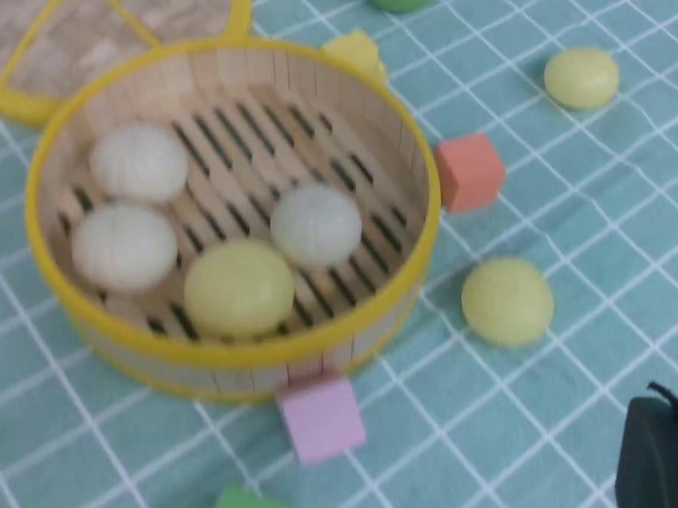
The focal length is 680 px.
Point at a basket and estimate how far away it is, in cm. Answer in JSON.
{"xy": [238, 357], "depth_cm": 32.3}
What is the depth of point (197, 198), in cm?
40.6
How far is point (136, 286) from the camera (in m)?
0.351
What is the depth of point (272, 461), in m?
0.356
